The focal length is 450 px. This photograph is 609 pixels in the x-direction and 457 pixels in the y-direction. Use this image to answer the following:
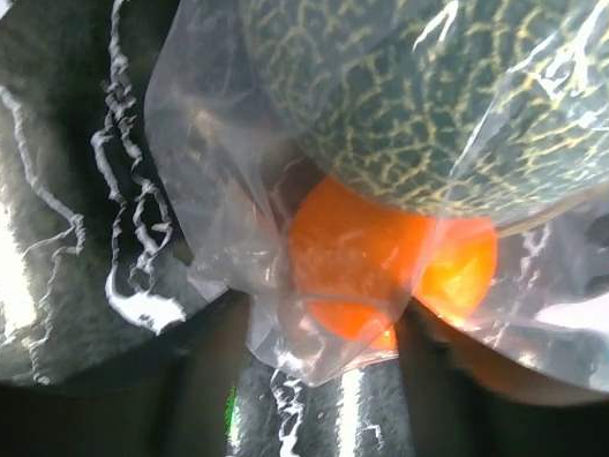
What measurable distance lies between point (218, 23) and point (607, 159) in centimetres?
12.2

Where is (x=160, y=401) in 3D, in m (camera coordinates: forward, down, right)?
(0.074, 0.028, -0.024)

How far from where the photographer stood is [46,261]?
155mm

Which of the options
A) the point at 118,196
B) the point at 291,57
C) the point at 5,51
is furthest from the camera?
the point at 118,196

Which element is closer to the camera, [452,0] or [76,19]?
[452,0]

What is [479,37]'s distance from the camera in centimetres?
7.1

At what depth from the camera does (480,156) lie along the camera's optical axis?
0.086m

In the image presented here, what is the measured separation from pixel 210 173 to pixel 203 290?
49 mm

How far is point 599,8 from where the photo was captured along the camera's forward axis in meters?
0.067

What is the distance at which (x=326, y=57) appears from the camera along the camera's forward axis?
0.279 feet

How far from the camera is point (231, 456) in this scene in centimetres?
22.0

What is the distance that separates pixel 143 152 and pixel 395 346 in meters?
0.110

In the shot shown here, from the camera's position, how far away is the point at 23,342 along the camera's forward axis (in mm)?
161

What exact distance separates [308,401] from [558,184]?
178mm

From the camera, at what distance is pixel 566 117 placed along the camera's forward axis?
0.257 feet

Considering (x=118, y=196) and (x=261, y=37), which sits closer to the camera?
(x=261, y=37)

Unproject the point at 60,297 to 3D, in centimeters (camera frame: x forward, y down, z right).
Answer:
(16.1, 2.4, -8.6)

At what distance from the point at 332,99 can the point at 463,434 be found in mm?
66

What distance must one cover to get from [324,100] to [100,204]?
100 millimetres

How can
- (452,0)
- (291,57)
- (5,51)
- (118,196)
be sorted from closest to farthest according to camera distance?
(452,0)
(291,57)
(5,51)
(118,196)

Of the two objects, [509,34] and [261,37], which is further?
[261,37]

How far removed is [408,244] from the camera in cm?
12.7

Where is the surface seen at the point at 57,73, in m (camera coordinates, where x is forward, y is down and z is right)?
(0.139, -0.046, -0.074)
